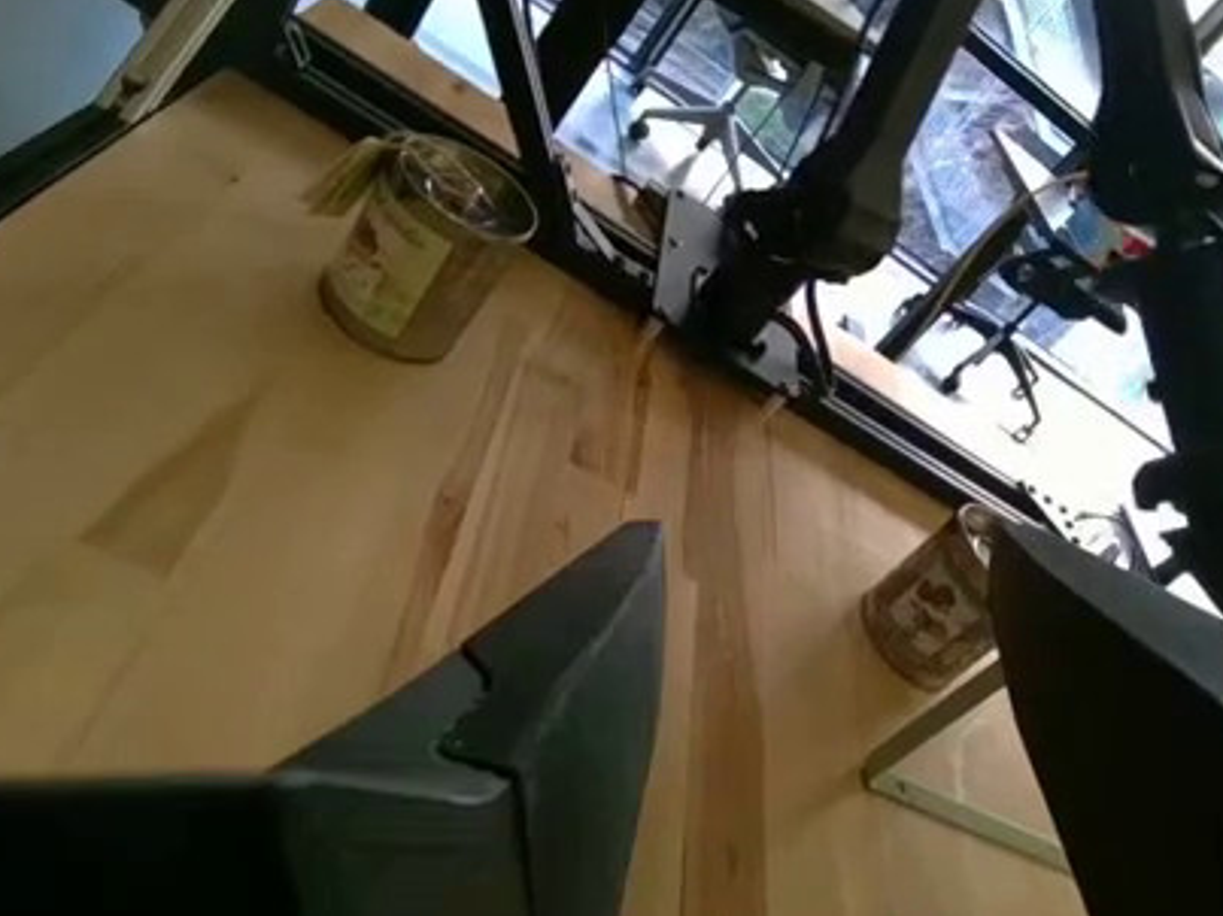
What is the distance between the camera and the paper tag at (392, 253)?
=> 473 mm.
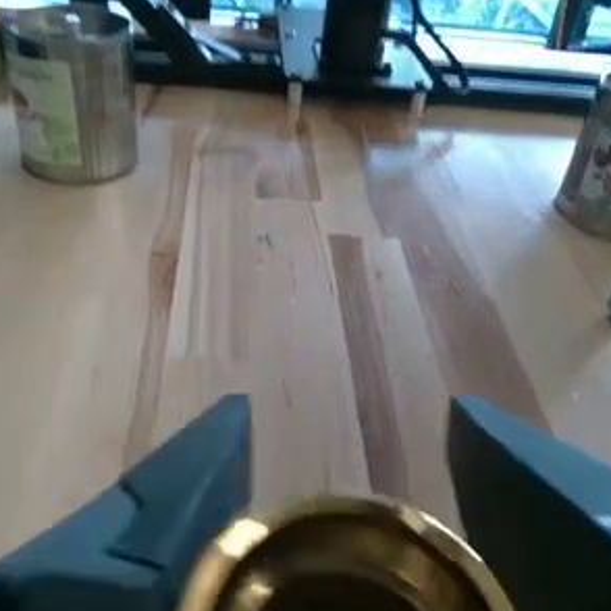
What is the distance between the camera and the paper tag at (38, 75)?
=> 390 mm.
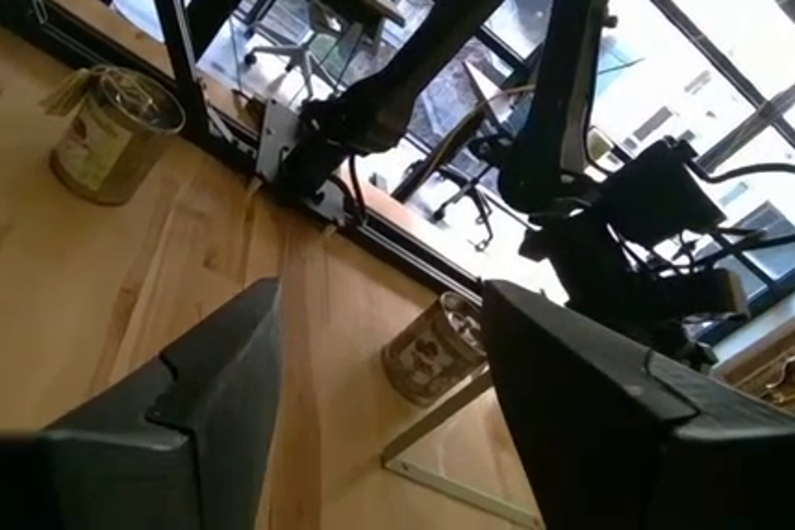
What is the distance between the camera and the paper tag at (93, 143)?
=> 475 mm.
